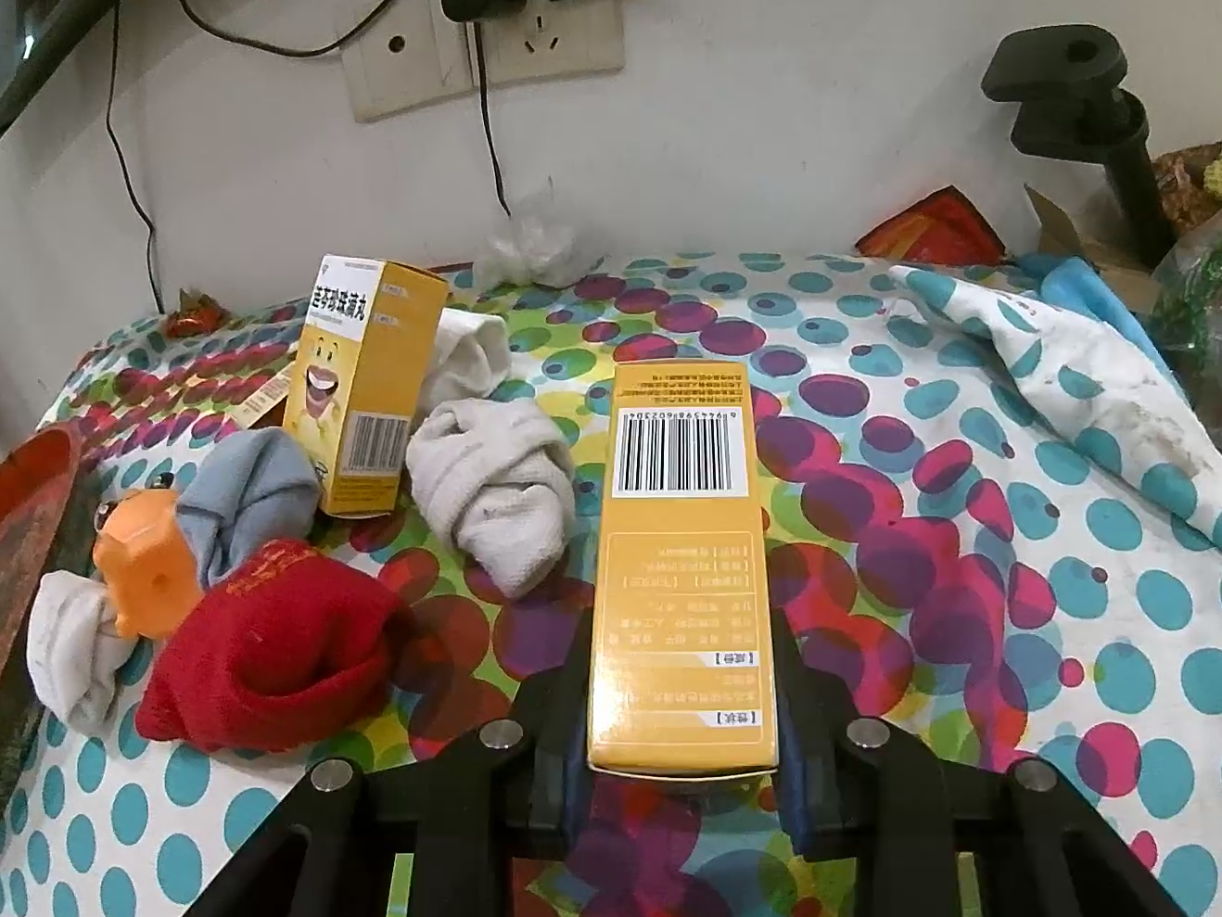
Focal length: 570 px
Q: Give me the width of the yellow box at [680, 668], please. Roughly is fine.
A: Around 3 centimetres.
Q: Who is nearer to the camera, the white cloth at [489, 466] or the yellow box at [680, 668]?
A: The yellow box.
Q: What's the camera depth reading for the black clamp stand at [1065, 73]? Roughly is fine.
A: Around 16 centimetres.
